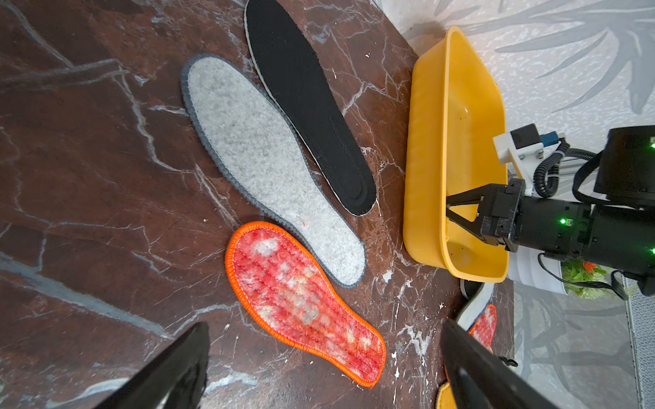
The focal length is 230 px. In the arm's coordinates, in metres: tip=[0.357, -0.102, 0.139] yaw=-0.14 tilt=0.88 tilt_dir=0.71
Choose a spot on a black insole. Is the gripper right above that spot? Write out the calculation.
Black insole: pixel (290, 70)
Going straight down, the gripper lands at: (235, 288)
Error right in the image ≈ 0.042 m
Error up in the image ≈ 0.198 m
Image right, in the arm's axes = (cos(yaw), sin(yaw)) = (cos(-0.14), sin(-0.14)) = (0.990, -0.140)
Image up, in the arm's axes = (-sin(yaw), cos(yaw)) = (0.140, 0.990)
Move = error right × image right + error up × image up = 0.042 × (0.990, -0.140) + 0.198 × (0.140, 0.990) = (0.069, 0.190) m
Target = tip + move = (0.357, -0.102) + (0.069, 0.190) = (0.426, 0.088) m
Distance to move = √(0.069² + 0.190²) = 0.202 m
Lined up (within 0.02 m)? 0.202 ≥ 0.02, so no
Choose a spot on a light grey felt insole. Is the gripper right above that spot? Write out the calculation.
Light grey felt insole: pixel (246, 135)
Going straight down, the gripper lands at: (235, 288)
Error right in the image ≈ 0.002 m
Error up in the image ≈ 0.122 m
Image right, in the arm's axes = (cos(yaw), sin(yaw)) = (cos(-0.14), sin(-0.14)) = (0.990, -0.140)
Image up, in the arm's axes = (-sin(yaw), cos(yaw)) = (0.140, 0.990)
Move = error right × image right + error up × image up = 0.002 × (0.990, -0.140) + 0.122 × (0.140, 0.990) = (0.019, 0.120) m
Target = tip + move = (0.357, -0.102) + (0.019, 0.120) = (0.376, 0.018) m
Distance to move = √(0.019² + 0.120²) = 0.121 m
Lined up (within 0.02 m)? 0.121 ≥ 0.02, so no
